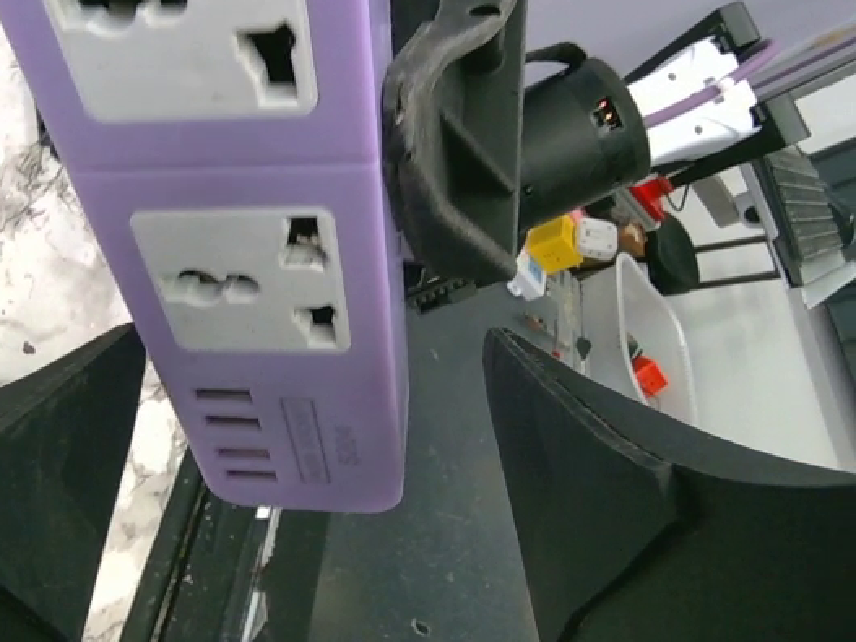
What is the lateral distance, with direction, from the gripper tips to the purple power strip near (291,429)?
=> left 4 millimeters
